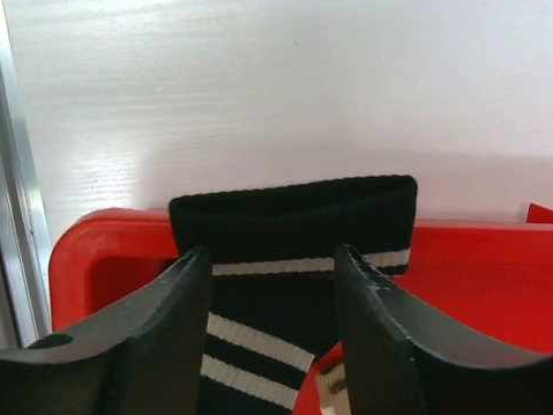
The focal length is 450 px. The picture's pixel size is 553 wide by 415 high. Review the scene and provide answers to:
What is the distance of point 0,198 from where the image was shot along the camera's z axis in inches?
8.82

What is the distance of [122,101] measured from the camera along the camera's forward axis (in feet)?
0.70

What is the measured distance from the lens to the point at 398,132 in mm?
229

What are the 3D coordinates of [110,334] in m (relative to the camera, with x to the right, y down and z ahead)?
(-0.029, 0.023, 0.081)

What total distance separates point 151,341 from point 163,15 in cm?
16.8

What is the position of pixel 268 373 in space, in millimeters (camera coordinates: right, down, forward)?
(-4, 76, 208)

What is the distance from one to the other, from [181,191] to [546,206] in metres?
0.20

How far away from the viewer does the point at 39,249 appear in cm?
23.2

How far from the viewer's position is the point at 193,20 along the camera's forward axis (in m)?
0.21

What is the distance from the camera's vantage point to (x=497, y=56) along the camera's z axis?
22.3 centimetres

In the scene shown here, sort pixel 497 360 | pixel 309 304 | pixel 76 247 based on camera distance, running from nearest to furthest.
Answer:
pixel 497 360, pixel 76 247, pixel 309 304

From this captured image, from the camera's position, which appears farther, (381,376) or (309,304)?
(309,304)

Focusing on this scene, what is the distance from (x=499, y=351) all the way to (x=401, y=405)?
0.02 m

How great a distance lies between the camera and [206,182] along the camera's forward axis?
227 mm

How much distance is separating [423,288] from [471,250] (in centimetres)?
8.5

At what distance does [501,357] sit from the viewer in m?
0.07

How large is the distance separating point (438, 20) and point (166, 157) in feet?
0.49

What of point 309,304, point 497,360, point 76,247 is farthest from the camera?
point 309,304

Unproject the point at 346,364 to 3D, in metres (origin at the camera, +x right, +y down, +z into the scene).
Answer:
(0.019, 0.042, 0.121)

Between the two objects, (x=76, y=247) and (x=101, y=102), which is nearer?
(x=76, y=247)

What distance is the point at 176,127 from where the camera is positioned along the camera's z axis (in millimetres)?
219

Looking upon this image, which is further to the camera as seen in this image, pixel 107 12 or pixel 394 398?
pixel 107 12

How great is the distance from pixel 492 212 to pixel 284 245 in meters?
0.14
